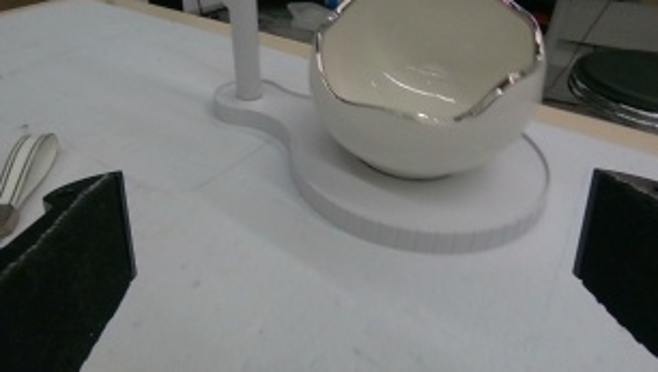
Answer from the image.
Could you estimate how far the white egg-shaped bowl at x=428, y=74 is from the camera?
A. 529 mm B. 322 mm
B.

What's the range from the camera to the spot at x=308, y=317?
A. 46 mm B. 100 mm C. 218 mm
C.

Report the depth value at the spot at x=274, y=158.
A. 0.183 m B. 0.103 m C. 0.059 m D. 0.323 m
D.

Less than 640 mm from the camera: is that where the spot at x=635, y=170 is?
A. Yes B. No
A.

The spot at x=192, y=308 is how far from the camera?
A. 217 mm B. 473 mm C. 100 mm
A.

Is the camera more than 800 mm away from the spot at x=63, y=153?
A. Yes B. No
B.

